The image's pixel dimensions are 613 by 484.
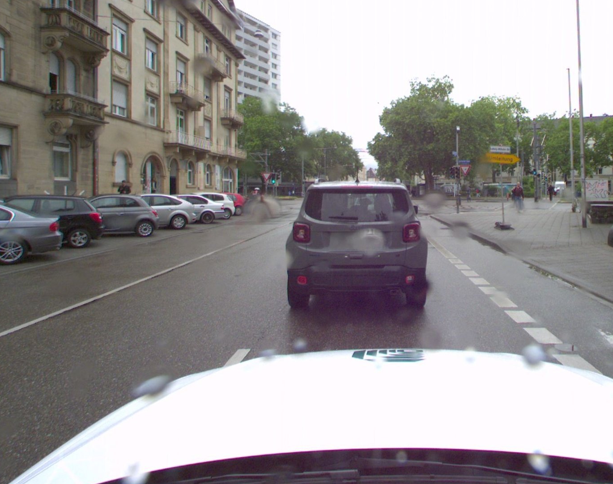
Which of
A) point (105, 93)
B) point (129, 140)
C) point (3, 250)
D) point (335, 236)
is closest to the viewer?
point (335, 236)

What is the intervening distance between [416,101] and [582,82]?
59.5 meters

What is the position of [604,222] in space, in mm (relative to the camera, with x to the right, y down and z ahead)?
(10577, -616, 13852)

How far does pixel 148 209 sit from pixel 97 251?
385 cm

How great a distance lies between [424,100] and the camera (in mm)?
66768

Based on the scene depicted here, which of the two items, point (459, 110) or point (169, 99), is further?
point (459, 110)

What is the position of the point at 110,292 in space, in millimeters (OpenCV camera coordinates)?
(-3014, 728, 7753)

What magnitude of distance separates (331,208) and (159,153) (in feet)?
91.0

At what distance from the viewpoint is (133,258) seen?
11690 mm

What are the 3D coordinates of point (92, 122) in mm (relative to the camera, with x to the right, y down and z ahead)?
(-9781, -5709, 21937)

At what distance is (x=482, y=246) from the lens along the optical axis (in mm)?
11125

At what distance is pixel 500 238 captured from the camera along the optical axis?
468 inches

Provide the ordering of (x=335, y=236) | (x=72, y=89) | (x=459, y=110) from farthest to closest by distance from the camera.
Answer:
(x=459, y=110), (x=72, y=89), (x=335, y=236)

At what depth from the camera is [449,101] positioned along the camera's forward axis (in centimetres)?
7118

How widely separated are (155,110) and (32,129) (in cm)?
1107

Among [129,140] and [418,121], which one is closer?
[129,140]

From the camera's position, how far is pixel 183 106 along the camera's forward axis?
111ft

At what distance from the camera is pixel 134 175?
90.8 feet

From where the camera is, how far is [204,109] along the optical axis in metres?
37.7

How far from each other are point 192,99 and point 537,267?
107ft

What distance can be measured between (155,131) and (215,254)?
2093cm

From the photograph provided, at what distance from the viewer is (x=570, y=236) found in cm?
1126

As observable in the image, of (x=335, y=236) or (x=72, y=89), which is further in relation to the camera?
(x=72, y=89)
